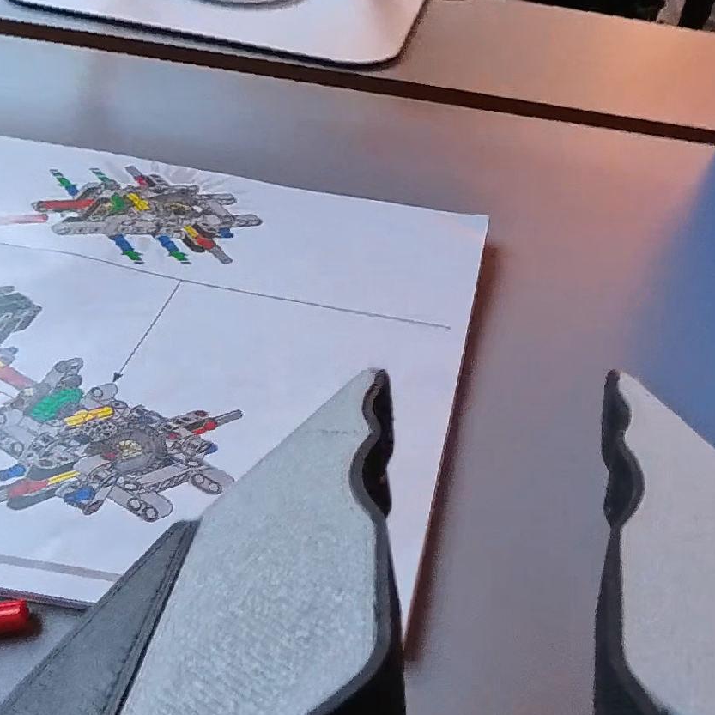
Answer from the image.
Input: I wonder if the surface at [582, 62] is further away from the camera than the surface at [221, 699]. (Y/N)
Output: Y.
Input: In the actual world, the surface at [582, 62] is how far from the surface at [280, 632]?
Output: About 456 millimetres.
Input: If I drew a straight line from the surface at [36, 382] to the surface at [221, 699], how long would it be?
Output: About 189 millimetres.
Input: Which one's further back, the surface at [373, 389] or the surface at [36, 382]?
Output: The surface at [36, 382].
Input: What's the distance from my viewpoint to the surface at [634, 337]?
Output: About 259 millimetres.
